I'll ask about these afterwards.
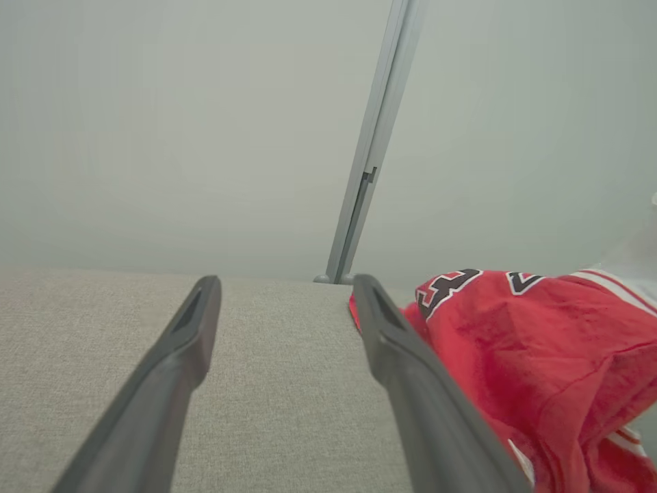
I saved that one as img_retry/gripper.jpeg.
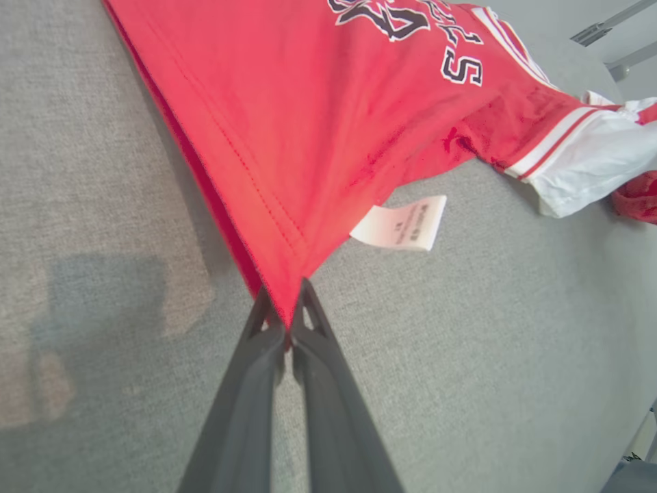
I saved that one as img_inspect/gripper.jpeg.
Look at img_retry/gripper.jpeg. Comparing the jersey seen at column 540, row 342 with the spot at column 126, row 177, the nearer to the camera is the jersey seen at column 540, row 342.
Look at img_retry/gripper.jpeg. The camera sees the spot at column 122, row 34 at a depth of 19.3 in.
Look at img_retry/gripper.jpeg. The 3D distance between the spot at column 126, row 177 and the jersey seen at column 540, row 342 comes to 25.3 in.
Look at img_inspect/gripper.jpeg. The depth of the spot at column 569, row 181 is 11.9 in.
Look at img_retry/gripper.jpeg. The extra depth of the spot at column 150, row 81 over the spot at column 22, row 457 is 14.1 in.
